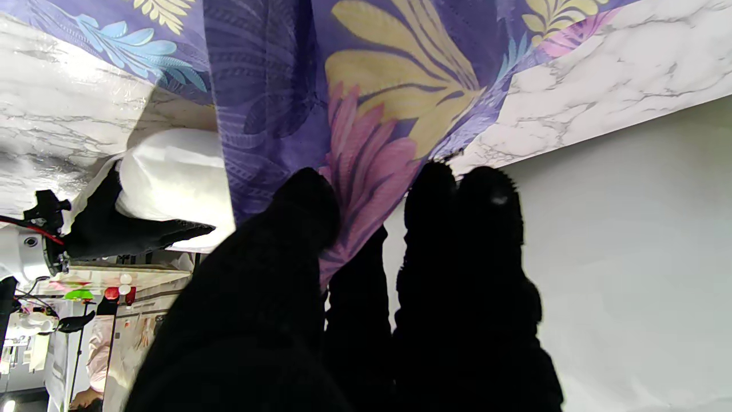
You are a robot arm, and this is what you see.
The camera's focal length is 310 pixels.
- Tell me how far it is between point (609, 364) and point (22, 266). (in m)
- ~0.779 m
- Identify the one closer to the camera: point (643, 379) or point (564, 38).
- point (564, 38)
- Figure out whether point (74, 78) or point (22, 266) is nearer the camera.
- point (74, 78)
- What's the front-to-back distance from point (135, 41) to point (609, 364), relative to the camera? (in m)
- ~0.197 m
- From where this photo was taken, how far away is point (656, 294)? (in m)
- ~0.407 m
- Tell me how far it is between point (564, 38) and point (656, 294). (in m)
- ~0.371 m
